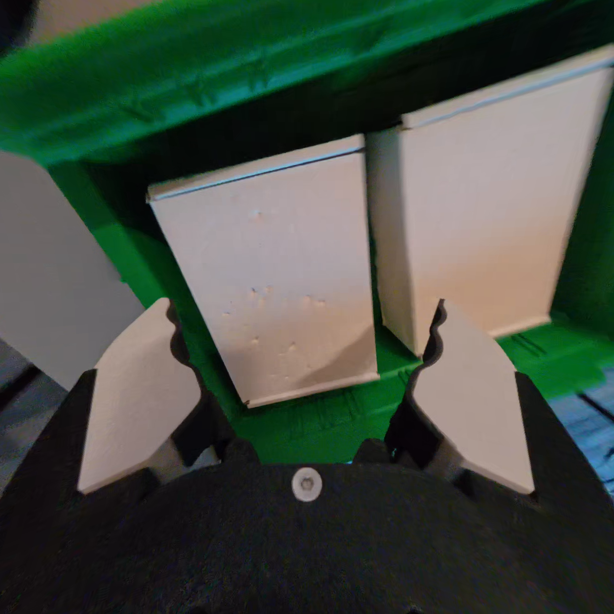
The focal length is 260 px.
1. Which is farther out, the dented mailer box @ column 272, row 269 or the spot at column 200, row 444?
That's the dented mailer box @ column 272, row 269.
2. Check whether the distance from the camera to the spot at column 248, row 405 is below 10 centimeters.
Nope
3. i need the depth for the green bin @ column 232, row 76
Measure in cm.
Estimated at 9.6 centimeters.
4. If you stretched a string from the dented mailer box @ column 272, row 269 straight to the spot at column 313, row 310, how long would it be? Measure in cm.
Just about 3.7 centimeters.
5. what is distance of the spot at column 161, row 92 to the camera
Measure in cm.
About 9.1 centimeters.
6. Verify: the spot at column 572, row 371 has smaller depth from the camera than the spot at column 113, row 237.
Nope
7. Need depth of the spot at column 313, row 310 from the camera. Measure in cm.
Somewhere near 16.4 centimeters.
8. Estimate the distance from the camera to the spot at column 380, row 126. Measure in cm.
The camera is 16.7 centimeters from the spot at column 380, row 126.
